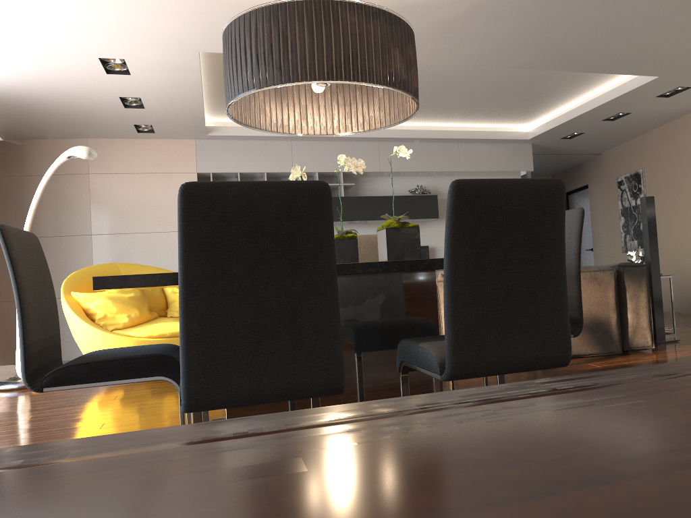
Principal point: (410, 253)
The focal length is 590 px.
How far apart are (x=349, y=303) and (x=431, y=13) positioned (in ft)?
8.27

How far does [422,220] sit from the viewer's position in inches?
320

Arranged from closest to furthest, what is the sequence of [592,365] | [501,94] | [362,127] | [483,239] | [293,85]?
1. [483,239]
2. [293,85]
3. [362,127]
4. [592,365]
5. [501,94]

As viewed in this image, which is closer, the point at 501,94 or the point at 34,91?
the point at 34,91

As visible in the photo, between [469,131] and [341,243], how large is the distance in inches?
231

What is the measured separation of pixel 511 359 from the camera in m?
1.71

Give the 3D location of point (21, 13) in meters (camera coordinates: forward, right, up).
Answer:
(3.72, -2.44, 1.50)

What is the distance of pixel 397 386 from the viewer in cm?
249

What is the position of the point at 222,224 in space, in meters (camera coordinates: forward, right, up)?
(1.45, -0.46, 0.07)

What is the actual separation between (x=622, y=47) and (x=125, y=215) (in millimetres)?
5550

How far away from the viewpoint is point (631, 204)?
8.78 meters

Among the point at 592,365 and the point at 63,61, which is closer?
the point at 592,365

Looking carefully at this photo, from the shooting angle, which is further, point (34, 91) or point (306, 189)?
point (34, 91)

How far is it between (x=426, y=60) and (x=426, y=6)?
100 cm

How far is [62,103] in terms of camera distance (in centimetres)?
550

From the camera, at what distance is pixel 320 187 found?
1516 mm

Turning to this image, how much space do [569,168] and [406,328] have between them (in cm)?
908

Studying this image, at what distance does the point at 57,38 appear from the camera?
4.12 meters

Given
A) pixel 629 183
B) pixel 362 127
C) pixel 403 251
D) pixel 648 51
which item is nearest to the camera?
pixel 403 251

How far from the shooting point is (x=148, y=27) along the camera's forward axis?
4.04 metres

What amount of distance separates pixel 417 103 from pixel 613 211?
25.0ft

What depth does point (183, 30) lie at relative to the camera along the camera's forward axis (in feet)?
13.5

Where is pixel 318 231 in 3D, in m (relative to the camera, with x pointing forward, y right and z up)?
(1.53, -0.24, 0.06)
